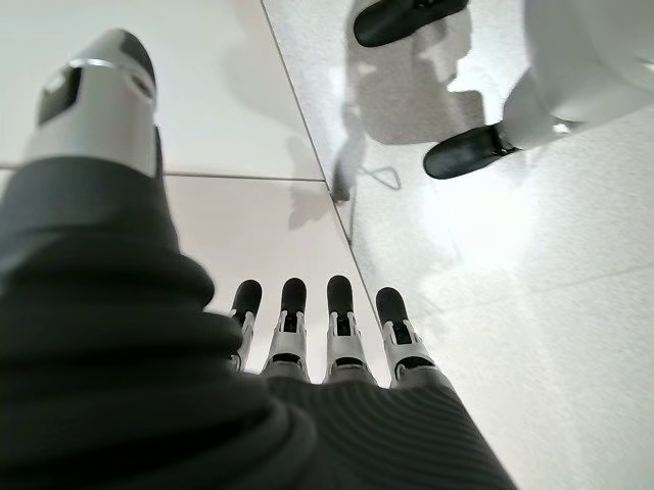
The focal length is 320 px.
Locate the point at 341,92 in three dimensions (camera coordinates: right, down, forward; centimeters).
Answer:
(6.9, -25.6, 61.0)

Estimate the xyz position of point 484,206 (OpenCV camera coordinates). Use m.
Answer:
(0.310, -0.036, 0.562)

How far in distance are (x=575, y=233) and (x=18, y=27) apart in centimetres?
68.9

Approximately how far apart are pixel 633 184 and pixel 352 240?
0.44 metres

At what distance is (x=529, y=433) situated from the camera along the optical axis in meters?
0.57

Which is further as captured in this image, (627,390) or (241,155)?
(627,390)

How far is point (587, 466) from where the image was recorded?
1.819 feet

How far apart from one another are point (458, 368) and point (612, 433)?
0.811 ft

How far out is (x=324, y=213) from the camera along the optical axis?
487 mm

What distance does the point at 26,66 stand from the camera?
0.494 ft

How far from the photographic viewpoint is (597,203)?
51.7 cm

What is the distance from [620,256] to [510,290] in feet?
0.53

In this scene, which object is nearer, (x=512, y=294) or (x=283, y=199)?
(x=283, y=199)

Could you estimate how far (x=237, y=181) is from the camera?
29.1cm

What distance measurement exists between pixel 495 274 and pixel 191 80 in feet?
1.82

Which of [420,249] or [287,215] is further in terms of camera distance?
[420,249]

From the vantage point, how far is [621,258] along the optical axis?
514 millimetres

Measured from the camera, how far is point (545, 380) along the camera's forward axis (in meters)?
0.56

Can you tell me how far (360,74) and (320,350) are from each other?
0.50m

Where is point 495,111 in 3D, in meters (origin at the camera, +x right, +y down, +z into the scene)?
(0.313, -0.191, 0.541)

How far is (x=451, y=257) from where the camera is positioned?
585 mm
